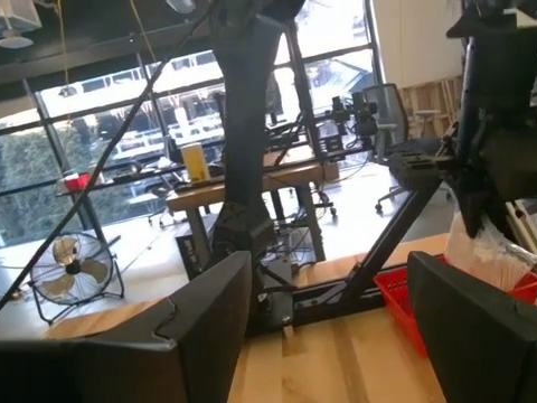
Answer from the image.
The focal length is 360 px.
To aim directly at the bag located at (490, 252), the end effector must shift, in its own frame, down.
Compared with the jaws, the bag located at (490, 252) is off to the right.
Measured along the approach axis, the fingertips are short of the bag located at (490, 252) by 0.276 m.
